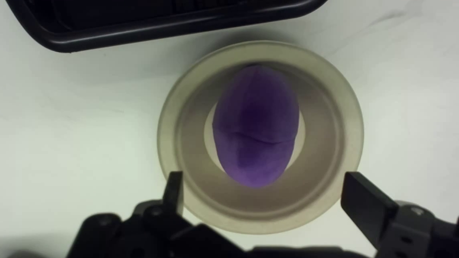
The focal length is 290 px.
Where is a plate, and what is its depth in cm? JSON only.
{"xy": [170, 132], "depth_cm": 24.3}
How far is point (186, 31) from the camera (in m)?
0.221
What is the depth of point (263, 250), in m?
0.096
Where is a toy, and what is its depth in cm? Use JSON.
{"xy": [256, 124], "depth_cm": 18.9}
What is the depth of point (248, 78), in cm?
20.0
